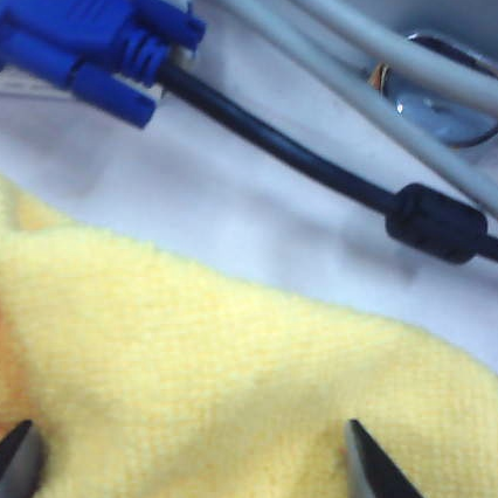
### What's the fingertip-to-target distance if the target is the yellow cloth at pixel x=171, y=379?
0.009 m

